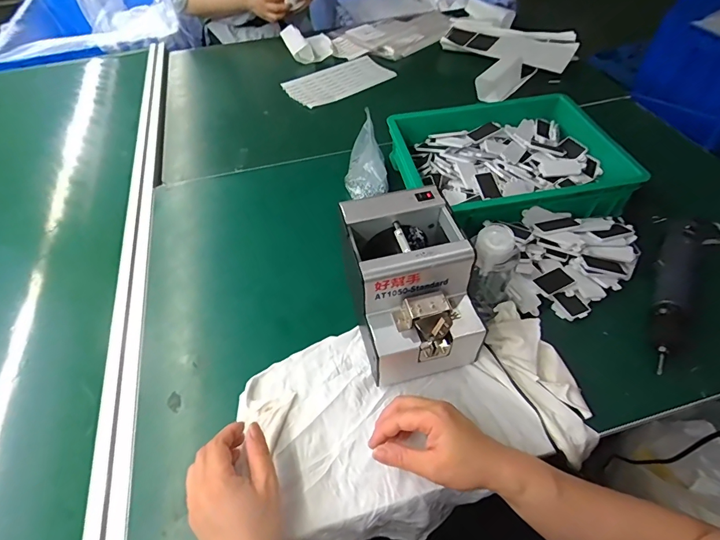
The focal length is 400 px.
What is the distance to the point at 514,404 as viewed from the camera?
17.94 inches

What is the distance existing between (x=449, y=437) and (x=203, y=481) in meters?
0.23

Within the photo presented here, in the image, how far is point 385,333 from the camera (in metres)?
0.44

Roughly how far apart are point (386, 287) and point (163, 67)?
3.074 feet

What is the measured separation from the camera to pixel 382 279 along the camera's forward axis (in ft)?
1.36

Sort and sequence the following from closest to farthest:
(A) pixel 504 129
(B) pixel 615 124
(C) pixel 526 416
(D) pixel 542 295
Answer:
(C) pixel 526 416 < (D) pixel 542 295 < (A) pixel 504 129 < (B) pixel 615 124

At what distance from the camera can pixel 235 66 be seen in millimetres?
1285

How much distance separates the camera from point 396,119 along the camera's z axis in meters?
0.71

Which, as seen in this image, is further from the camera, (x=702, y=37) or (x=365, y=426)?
(x=702, y=37)

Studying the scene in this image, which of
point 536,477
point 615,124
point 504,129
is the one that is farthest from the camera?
point 615,124

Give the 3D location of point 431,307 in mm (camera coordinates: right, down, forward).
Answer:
(77, 40, 432)

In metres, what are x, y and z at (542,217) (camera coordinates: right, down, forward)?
(0.276, -0.079, 0.607)

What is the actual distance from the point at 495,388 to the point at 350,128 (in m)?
0.67

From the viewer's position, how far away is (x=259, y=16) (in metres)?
1.12

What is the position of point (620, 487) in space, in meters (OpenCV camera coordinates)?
(0.512, 0.427, 0.786)

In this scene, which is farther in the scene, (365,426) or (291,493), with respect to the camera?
(365,426)

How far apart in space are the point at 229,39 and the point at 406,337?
3.865 feet

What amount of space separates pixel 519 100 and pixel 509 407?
0.55m

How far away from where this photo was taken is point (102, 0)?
1470mm

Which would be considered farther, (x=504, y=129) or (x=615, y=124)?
(x=615, y=124)

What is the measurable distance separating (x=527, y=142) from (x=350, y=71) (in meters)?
0.47

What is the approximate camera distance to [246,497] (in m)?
0.36

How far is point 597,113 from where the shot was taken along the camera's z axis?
104.8 centimetres
